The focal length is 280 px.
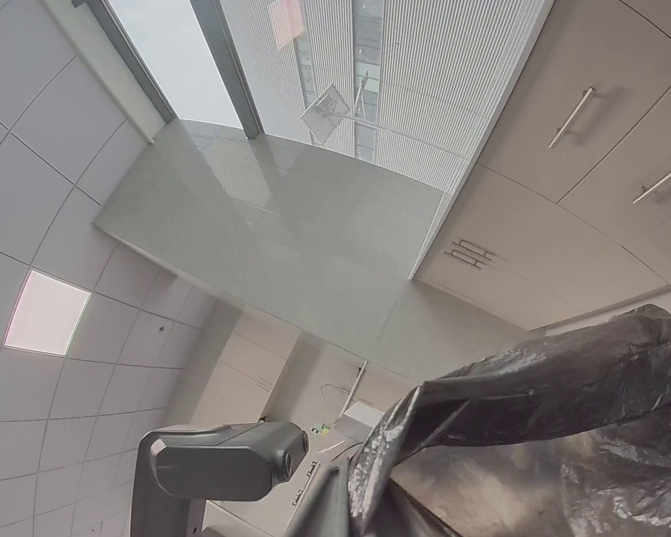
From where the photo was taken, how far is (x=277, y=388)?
105.00 inches

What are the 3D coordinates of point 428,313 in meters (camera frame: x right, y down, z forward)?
(0.439, 0.204, 1.245)

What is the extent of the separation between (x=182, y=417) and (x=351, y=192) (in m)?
2.92

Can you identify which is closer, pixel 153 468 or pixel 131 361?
pixel 153 468

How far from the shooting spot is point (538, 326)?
3.570 feet

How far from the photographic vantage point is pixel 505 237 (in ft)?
2.48

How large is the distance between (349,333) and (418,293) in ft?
1.26

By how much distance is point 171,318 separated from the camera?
249.9cm

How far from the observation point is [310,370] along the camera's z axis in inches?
109.02

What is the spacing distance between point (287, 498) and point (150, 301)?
2.54 m

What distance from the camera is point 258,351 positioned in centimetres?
273.1

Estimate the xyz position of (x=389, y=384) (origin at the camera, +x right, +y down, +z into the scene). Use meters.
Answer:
(0.518, 1.104, 2.466)

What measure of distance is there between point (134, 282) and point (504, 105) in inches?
99.26

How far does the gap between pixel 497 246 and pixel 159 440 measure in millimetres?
946

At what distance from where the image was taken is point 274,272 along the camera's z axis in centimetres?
134.7

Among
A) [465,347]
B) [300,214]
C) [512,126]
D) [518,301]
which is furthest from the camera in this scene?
[300,214]

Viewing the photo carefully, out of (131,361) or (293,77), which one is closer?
(293,77)

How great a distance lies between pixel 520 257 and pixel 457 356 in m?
0.59

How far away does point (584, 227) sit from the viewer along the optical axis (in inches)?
21.51

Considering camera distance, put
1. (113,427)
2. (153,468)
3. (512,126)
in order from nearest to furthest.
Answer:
(153,468), (512,126), (113,427)

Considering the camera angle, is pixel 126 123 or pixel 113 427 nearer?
pixel 126 123

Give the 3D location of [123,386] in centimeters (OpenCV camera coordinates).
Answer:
(-197.7, 99.4, 202.0)

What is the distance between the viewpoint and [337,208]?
1461 mm
